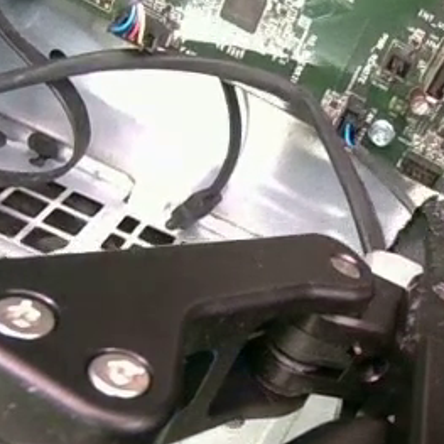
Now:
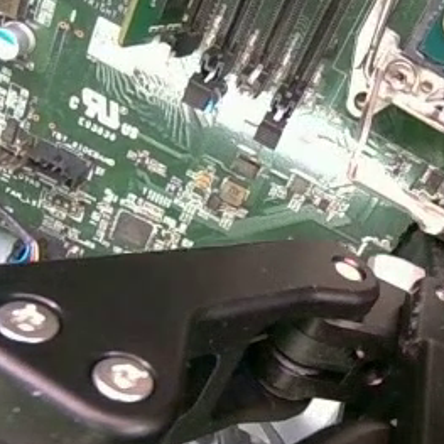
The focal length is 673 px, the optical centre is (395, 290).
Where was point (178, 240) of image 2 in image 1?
[294, 18]
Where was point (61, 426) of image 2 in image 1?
on the gripper
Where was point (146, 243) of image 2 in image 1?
[257, 29]
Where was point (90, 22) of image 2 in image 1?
out of view
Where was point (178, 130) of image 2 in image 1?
out of view
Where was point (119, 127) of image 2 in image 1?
out of view
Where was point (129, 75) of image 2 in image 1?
out of view
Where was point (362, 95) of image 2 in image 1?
out of view
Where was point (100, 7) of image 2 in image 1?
out of view
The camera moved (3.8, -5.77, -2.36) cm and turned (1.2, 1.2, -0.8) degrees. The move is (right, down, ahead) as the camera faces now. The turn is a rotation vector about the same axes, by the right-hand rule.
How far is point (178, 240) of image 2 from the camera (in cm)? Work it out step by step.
Match in image 1: (294, 18)
Lens distortion: small
Without the rotation = (294, 18) rotated by (-1.2, -1.2, 0.8) degrees = (284, 32)
Disparity in y = 32 - 240 = -208 px
Pixels from centre = 32 - 290 = -258 px
Depth = (focal length * move down - pixels from centre * move ahead) / disparity = (673 * (-5.77) - (-258) * (-2.36)) / (-208) = (-3883.21 - 608.88) / (-208) = -4492.09 / (-208) = 21.6 cm
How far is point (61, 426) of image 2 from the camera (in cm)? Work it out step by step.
Match in image 1: it moves with the camera, so can't triangulate
Estimated depth ~ 6.4 cm
